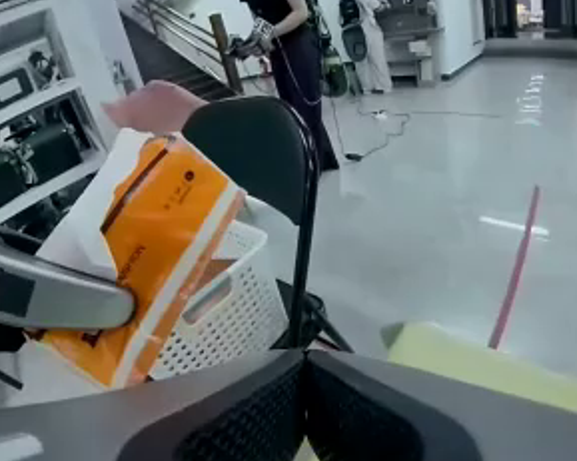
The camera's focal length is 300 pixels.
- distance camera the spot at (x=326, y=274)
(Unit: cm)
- 123 cm.
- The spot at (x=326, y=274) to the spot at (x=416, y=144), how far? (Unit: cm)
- 135 cm.
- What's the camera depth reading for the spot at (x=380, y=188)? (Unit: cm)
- 166 cm.
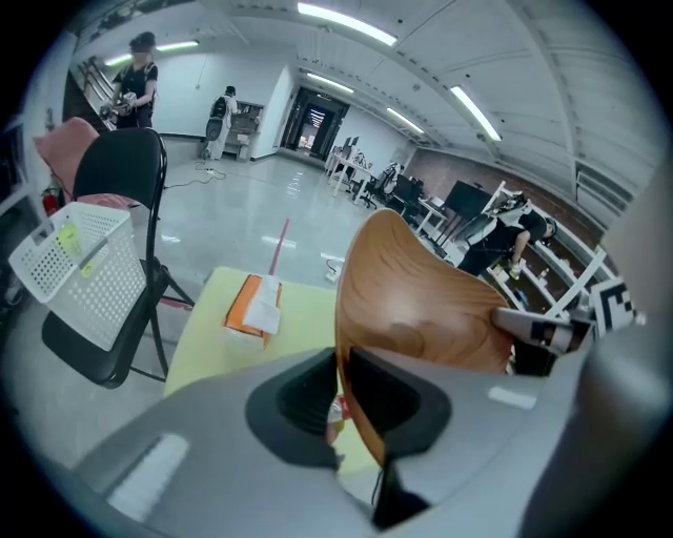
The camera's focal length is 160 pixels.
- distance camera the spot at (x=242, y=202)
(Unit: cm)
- 154 cm.
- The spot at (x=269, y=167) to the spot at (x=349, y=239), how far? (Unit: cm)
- 275 cm.
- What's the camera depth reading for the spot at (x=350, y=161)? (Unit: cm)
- 268 cm.
